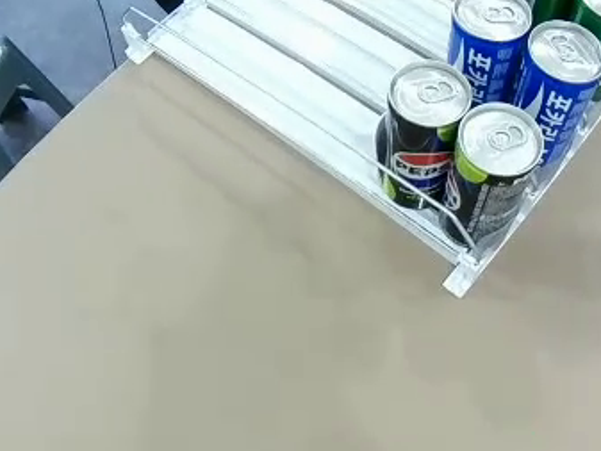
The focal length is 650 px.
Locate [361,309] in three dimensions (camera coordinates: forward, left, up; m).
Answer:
(0.464, -0.044, -0.061)

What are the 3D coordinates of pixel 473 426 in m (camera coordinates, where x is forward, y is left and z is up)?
(0.419, -0.120, -0.139)

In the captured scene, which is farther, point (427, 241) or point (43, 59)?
point (43, 59)

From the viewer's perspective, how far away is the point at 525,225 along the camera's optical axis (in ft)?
1.570

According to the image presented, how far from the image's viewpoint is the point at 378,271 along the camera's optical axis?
18.68 inches

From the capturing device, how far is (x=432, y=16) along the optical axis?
1.863 feet

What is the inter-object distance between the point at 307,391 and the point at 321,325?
0.050 metres

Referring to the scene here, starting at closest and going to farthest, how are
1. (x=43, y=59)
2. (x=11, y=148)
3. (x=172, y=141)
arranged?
(x=172, y=141), (x=11, y=148), (x=43, y=59)

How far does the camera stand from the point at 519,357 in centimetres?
43.6

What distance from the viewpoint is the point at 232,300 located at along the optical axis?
476 mm

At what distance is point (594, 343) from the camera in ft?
1.425

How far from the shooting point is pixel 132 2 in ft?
6.205

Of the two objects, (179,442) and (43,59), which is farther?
(43,59)

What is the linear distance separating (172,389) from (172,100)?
25.6 centimetres

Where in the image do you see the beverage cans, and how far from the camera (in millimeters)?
[430, 95], 390 millimeters

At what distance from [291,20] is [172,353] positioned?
12.61 inches

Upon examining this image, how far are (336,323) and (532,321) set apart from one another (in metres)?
0.145

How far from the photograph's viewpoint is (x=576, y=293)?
0.452m
